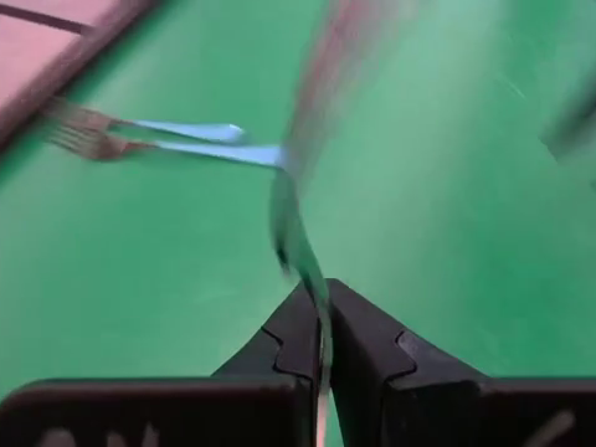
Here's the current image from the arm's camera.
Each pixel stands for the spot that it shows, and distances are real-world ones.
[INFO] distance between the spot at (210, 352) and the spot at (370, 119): 0.213 m.
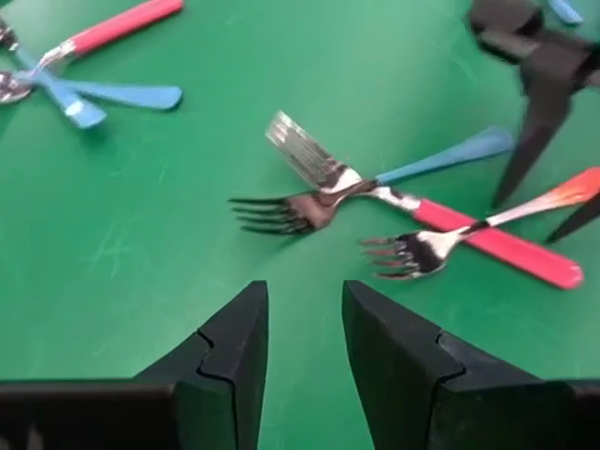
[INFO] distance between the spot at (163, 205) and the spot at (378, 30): 0.232 m.
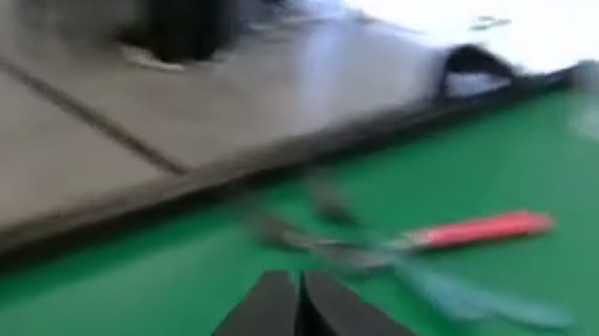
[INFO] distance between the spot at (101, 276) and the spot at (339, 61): 3.588 m.
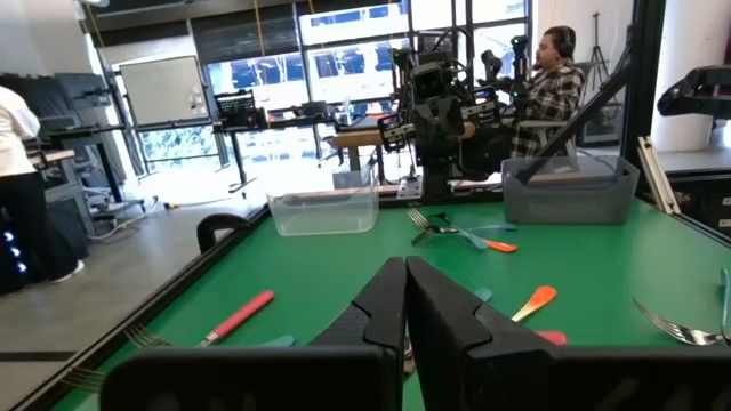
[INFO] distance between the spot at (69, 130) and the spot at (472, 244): 4.511 m.
